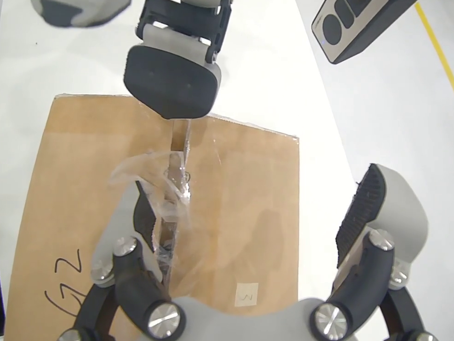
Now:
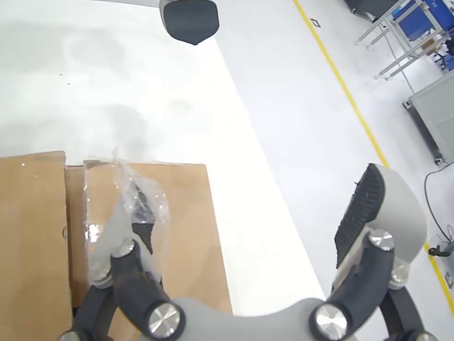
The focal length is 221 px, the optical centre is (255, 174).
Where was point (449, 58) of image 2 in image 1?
out of view
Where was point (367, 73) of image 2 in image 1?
out of view
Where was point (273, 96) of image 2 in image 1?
[352, 66]
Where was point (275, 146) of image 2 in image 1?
[347, 122]
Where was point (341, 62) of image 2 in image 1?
[440, 27]
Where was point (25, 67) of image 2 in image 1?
[118, 27]
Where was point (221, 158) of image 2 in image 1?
[292, 125]
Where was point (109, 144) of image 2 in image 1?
hidden
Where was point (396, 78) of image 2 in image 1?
out of view
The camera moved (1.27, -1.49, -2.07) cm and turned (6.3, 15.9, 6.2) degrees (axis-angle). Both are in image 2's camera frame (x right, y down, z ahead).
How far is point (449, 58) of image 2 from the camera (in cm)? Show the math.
Match in image 1: out of view, so can't triangulate
Estimated depth ≈ 474.3 cm
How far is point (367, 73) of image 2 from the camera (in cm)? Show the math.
Match in image 1: out of view, so can't triangulate
Estimated depth ≈ 252.3 cm
